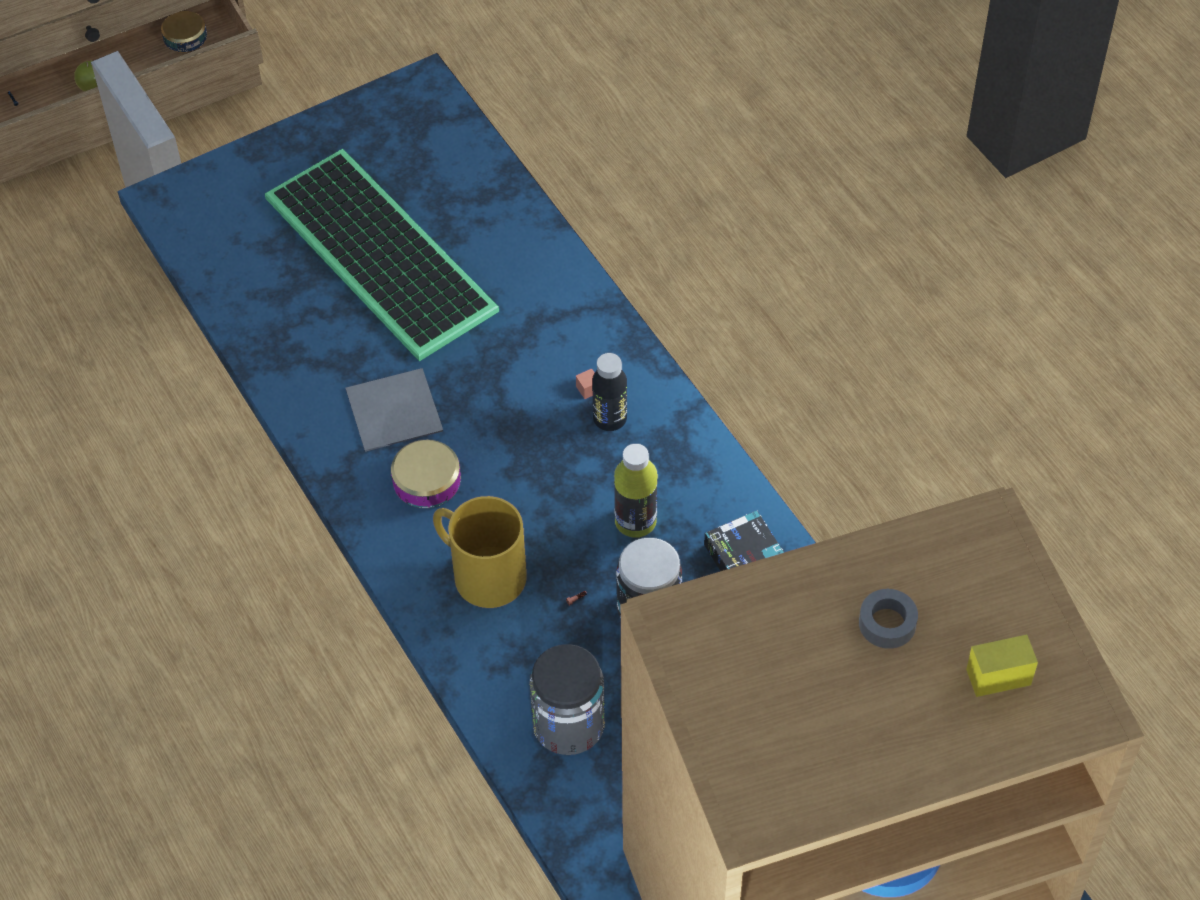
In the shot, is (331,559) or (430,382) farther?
(331,559)

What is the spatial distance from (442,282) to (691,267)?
130.1cm

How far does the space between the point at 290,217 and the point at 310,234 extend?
0.042m

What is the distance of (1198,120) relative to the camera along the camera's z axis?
14.743 ft

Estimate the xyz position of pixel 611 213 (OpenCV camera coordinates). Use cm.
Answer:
(2.2, -44.8, 437.8)

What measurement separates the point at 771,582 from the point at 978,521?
0.212 m

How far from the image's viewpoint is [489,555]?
2.836 m

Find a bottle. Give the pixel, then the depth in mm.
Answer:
(635, 493), 2772 mm

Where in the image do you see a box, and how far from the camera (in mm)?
(741, 542), 2813 mm

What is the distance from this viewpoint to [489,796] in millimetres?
3693

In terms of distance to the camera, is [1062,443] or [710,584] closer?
[710,584]

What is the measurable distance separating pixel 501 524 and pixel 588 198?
5.592ft

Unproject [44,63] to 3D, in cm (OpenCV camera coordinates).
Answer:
(-106.9, -74.4, 445.2)

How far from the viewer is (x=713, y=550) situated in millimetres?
2816

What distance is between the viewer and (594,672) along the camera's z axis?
102.56 inches

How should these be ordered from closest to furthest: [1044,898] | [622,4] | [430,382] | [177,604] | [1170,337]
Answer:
[1044,898] → [430,382] → [177,604] → [1170,337] → [622,4]

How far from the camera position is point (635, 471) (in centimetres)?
275.5

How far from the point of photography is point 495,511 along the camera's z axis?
2.776m

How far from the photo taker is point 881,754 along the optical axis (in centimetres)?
207.9
